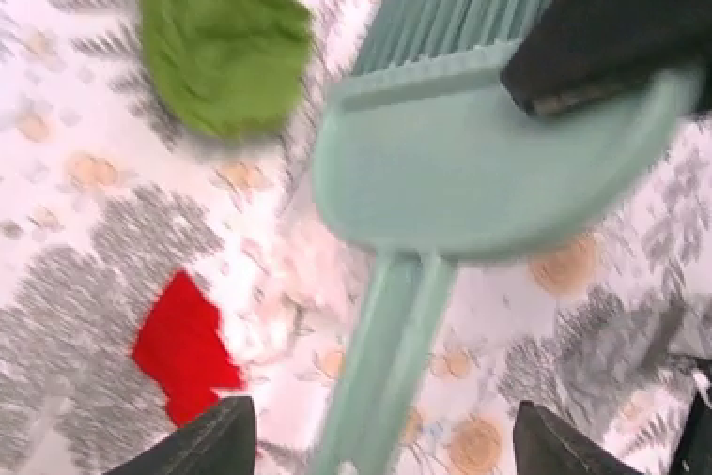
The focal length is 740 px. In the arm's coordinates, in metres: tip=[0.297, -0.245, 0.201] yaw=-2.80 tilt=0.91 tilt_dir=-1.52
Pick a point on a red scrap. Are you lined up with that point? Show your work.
Red scrap: pixel (177, 350)
Where the gripper would land if lowered straight down: (342, 402)
Gap right in the image ≈ -0.029 m
Gap up in the image ≈ 0.006 m
Image right, in the arm's axes = (cos(yaw), sin(yaw)) = (cos(-2.80), sin(-2.80)) = (-0.942, -0.335)
Image up, in the arm's axes = (-sin(yaw), cos(yaw)) = (0.335, -0.942)
Move = gap right × image right + gap up × image up = -0.029 × (-0.942, -0.335) + 0.006 × (0.335, -0.942) = (0.029, 0.004) m
Goal = tip + move = (0.297, -0.245) + (0.029, 0.004) = (0.326, -0.241) m
Length of the move = √(0.029² + 0.004²) = 0.029 m
Lined up (within 0.02 m)? 0.029 ≥ 0.02, so no
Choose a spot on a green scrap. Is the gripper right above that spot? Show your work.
Green scrap: pixel (228, 40)
Where the gripper would land if lowered straight down: (342, 402)
Gap right in the image ≈ -0.010 m
Gap up in the image ≈ 0.133 m
Image right, in the arm's axes = (cos(yaw), sin(yaw)) = (cos(-2.80), sin(-2.80)) = (-0.942, -0.335)
Image up, in the arm's axes = (-sin(yaw), cos(yaw)) = (0.335, -0.942)
Move = gap right × image right + gap up × image up = -0.010 × (-0.942, -0.335) + 0.133 × (0.335, -0.942) = (0.054, -0.122) m
Goal = tip + move = (0.297, -0.245) + (0.054, -0.122) = (0.351, -0.367) m
Length of the move = √(0.054² + (-0.122)²) = 0.133 m
Lined up (within 0.02 m)? 0.133 ≥ 0.02, so no
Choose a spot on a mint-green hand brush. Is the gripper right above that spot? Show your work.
Mint-green hand brush: pixel (436, 177)
Where the gripper would land if lowered straight down: (342, 402)
Gap right in the image ≈ 0.020 m
Gap up in the image ≈ 0.054 m
Image right, in the arm's axes = (cos(yaw), sin(yaw)) = (cos(-2.80), sin(-2.80)) = (-0.942, -0.335)
Image up, in the arm's axes = (-sin(yaw), cos(yaw)) = (0.335, -0.942)
Move = gap right × image right + gap up × image up = 0.020 × (-0.942, -0.335) + 0.054 × (0.335, -0.942) = (-0.001, -0.058) m
Goal = tip + move = (0.297, -0.245) + (-0.001, -0.058) = (0.296, -0.303) m
Length of the move = √((-0.001)² + (-0.058)²) = 0.058 m
Lined up (within 0.02 m)? 0.058 ≥ 0.02, so no
